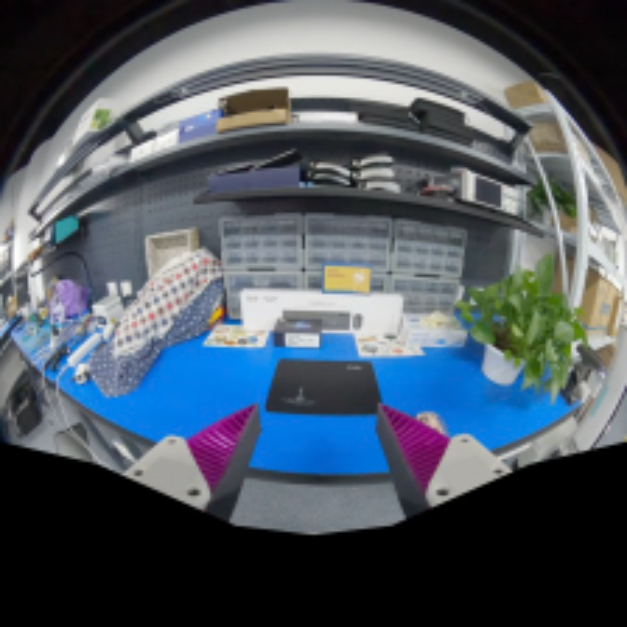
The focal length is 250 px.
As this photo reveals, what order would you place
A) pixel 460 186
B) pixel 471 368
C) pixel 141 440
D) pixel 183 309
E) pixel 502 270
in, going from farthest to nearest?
1. pixel 502 270
2. pixel 183 309
3. pixel 471 368
4. pixel 460 186
5. pixel 141 440

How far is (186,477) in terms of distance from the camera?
6.7 cm

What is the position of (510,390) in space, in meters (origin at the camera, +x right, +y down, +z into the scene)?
(0.560, 0.221, 0.494)

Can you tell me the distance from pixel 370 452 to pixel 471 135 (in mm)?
1004

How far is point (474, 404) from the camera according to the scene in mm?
478

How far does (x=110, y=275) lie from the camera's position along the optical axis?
105.0cm

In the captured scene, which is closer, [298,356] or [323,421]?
[323,421]

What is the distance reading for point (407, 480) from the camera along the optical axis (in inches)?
3.10

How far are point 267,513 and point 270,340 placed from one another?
0.899 metres

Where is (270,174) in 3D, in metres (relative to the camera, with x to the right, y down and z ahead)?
(-0.126, -0.396, 0.617)

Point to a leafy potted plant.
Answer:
(527, 320)

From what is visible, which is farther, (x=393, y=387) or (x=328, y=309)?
(x=328, y=309)

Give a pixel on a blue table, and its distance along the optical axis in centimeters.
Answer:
(477, 407), 46.7 centimeters

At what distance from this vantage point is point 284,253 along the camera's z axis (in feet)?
2.619

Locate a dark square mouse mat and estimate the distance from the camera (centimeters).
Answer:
(320, 387), 57.1 centimeters

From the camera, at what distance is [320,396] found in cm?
54.4

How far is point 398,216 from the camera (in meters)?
0.874

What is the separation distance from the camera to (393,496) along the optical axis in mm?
934

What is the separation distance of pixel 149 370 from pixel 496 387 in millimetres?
1010

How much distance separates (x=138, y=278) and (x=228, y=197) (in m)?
0.840

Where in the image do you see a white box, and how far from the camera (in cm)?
(314, 317), 80.6 cm
